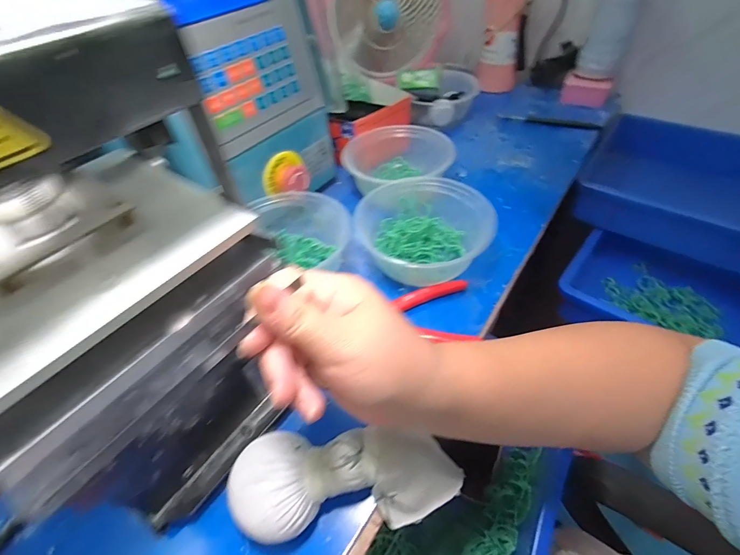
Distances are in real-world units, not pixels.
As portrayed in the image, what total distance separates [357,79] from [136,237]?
0.459 m

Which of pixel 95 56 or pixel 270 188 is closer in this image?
pixel 95 56

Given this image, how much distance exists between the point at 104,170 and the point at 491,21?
2.133 ft

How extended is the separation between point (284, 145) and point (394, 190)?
0.142m

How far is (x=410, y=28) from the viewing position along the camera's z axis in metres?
0.601

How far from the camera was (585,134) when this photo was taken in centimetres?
53.7

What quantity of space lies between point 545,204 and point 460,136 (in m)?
0.196

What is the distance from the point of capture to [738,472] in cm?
18.4

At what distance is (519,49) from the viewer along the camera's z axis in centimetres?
61.8

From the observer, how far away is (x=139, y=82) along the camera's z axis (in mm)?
126

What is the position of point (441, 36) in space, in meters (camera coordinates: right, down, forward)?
(0.126, -0.424, 0.625)

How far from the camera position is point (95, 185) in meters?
0.190

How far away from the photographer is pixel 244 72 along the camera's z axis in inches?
13.36

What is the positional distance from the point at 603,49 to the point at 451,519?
2.340 ft

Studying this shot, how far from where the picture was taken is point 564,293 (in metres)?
0.512

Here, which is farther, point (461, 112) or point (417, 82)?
point (461, 112)

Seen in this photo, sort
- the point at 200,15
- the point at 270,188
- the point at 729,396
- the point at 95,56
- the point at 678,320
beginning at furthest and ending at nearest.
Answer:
1. the point at 678,320
2. the point at 270,188
3. the point at 200,15
4. the point at 729,396
5. the point at 95,56

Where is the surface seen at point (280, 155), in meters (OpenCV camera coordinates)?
(-0.101, -0.137, 0.402)

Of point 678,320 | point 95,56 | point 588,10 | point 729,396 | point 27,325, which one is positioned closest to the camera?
point 95,56

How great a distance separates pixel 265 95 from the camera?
0.361 metres

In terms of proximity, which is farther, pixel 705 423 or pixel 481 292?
pixel 481 292

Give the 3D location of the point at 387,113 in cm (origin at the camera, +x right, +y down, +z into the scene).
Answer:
(2.5, -22.7, 49.3)

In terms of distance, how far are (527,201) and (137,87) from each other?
44.2cm
